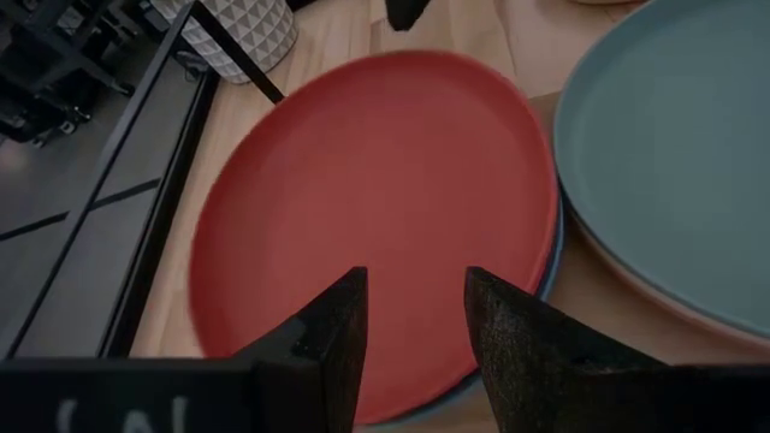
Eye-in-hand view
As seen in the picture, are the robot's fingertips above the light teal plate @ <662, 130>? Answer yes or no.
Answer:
no
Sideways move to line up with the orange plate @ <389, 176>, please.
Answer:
1.0 cm left
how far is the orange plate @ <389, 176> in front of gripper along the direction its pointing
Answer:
approximately 11.4 cm
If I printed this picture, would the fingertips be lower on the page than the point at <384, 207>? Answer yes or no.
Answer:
yes
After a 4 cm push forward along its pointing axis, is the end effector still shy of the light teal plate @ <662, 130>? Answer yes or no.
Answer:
yes
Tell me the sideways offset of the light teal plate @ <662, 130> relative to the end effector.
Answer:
11.5 cm right
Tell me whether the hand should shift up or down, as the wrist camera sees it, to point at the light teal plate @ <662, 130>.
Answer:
up
